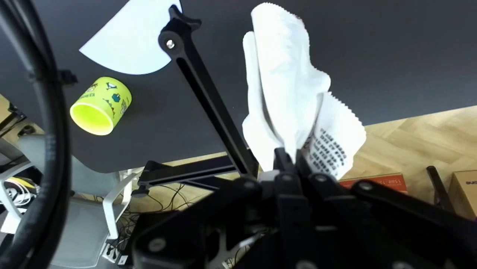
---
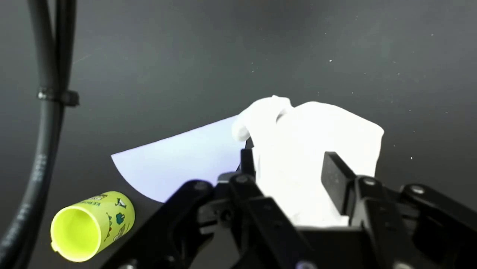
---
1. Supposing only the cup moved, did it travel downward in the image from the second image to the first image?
No.
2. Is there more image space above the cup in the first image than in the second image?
No.
